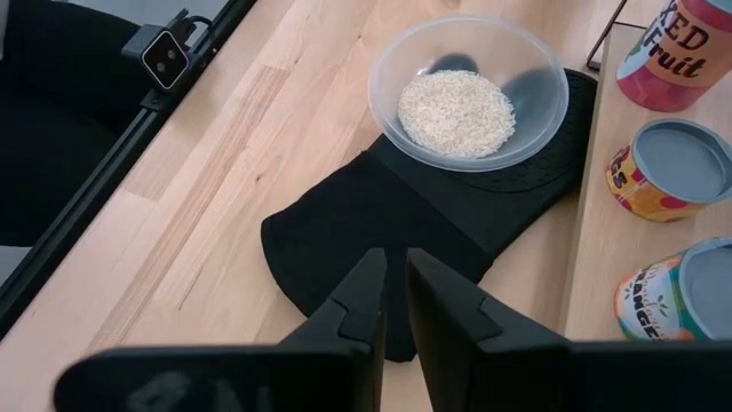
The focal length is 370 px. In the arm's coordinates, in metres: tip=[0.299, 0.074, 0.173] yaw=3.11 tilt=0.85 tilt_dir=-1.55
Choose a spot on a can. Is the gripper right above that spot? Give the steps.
Can: pixel (677, 62)
Where the gripper would land: (393, 342)
Error right in the picture ~ 0.206 m
Error up in the picture ~ 0.179 m
Picture right, in the arm's axes = (cos(yaw), sin(yaw)) = (cos(3.11), sin(3.11)) = (-1.000, 0.032)
Picture up, in the arm's axes = (-sin(yaw), cos(yaw)) = (-0.032, -1.000)
Move = error right * picture right + error up * picture up = 0.206 * (-1.000, 0.032) + 0.179 * (-0.032, -1.000) = (-0.212, -0.172) m
Target = tip + move = (0.299, 0.074) + (-0.212, -0.172) = (0.087, -0.098) m
Distance to move = sqrt((-0.212)**2 + (-0.172)**2) = 0.273 m
Lined up (within 0.02 m)? 0.273 >= 0.02, so no
